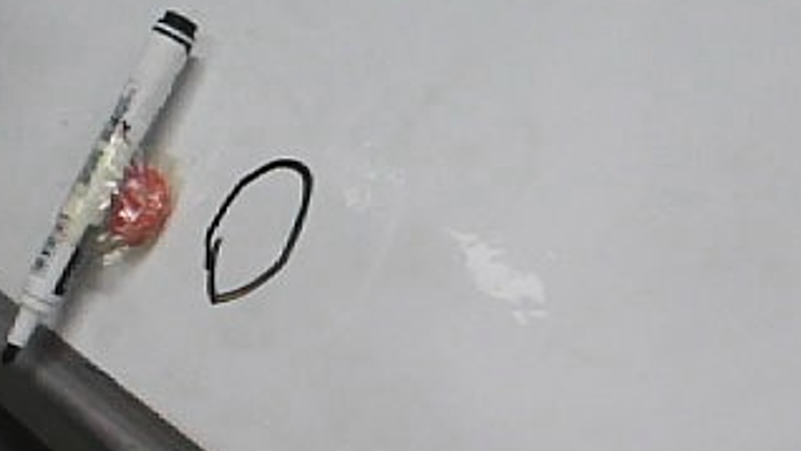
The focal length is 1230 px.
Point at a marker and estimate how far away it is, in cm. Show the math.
Pixel: (170, 44)
Opposite edges: (8, 361), (182, 17)
Size in the image = sqrt((182 - 8)^2 + (361 - 17)^2) = 386 px
Real size: about 13.8 cm
Depth = focal length * real size / size in the image = 1230 * 13.8 / 386 = 44.0 cm
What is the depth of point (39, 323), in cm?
44.2
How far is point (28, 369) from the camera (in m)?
0.46
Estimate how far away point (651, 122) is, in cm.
34.6
